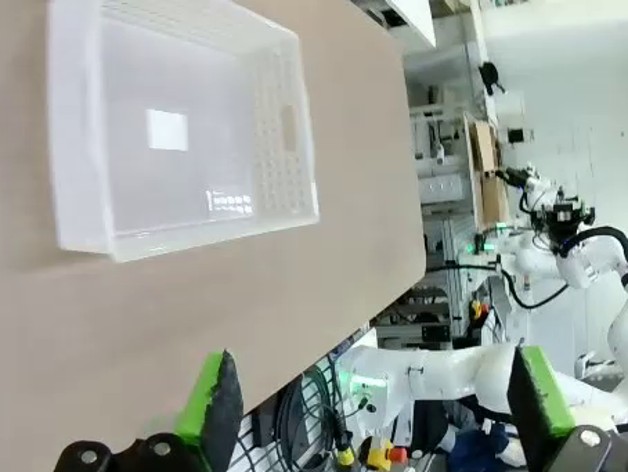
nearer to lens (the point at [594, 8] / the point at [43, 188]) = The point at [43, 188]
depth of the point at [464, 26] = 13 ft
farther object (the point at [400, 236] | the point at [497, 172]) = The point at [497, 172]
camera-to-point at [603, 28] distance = 12 ft
estimated 3D distance, the point at [228, 227] to the point at [400, 236] = 2 ft
the point at [464, 26] / the point at [43, 188] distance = 15 ft
